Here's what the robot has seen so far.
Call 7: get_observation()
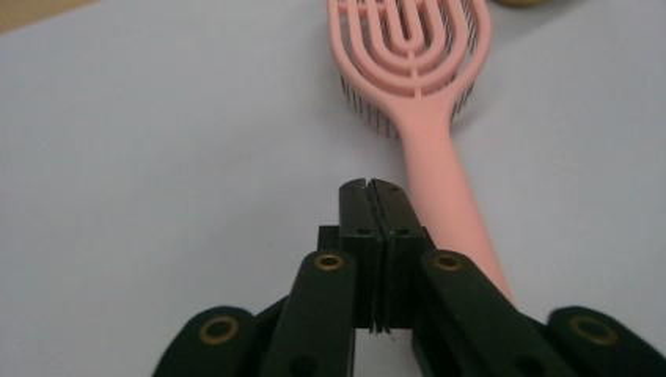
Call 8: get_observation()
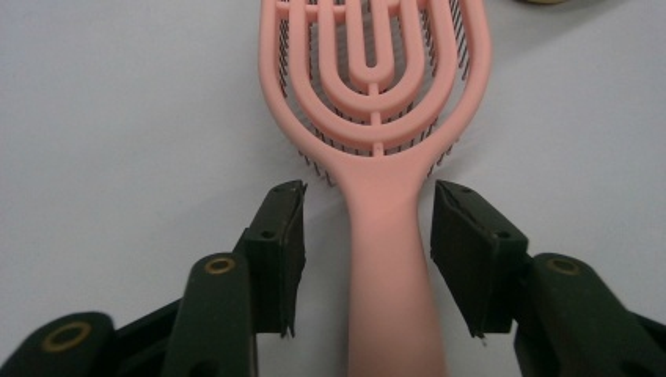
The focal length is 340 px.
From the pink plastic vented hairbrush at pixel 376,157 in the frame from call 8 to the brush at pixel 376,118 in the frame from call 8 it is 2.0 cm.
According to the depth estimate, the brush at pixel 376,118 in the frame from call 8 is 10.4 cm from the camera.
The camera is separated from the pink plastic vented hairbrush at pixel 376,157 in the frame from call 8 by 9.0 cm.
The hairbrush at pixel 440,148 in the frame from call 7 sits 13.6 cm from the camera.
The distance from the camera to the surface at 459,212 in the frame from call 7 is 11.6 cm.
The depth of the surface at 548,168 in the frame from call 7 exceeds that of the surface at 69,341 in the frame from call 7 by 2.3 cm.
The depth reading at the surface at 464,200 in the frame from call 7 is 12.3 cm.
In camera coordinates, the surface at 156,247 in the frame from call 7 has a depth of 15.1 cm.
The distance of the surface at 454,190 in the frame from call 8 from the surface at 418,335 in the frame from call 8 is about 3.8 cm.
